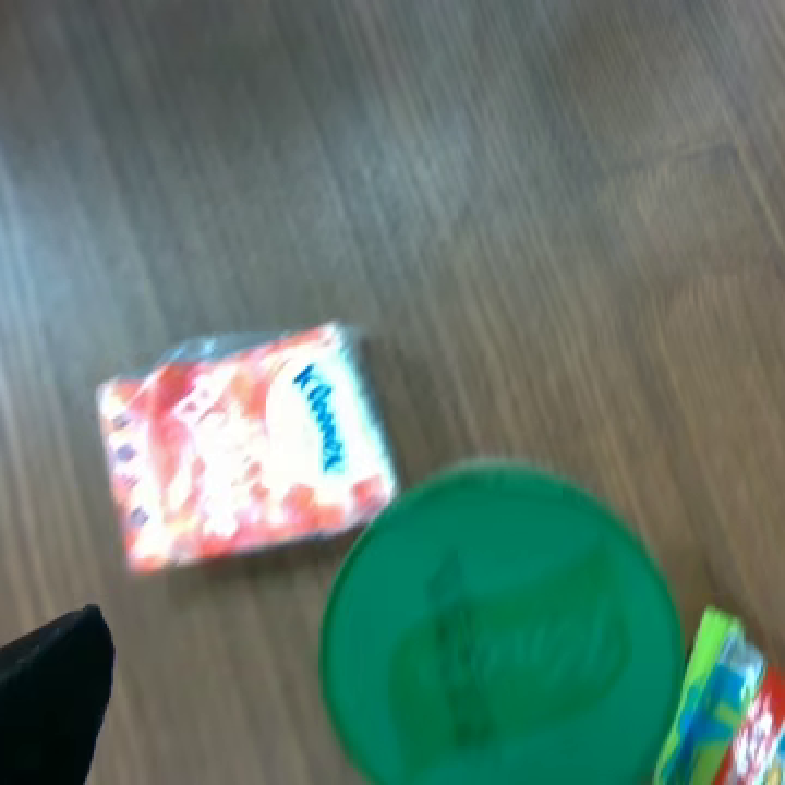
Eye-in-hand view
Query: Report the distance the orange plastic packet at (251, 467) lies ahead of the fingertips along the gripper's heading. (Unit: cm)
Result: Close to 9.0 cm.
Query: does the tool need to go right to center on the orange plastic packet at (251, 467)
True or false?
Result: false
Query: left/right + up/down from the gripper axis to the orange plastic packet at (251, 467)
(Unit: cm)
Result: It's 5.4 cm to the left and 2.6 cm down in the gripper's frame.
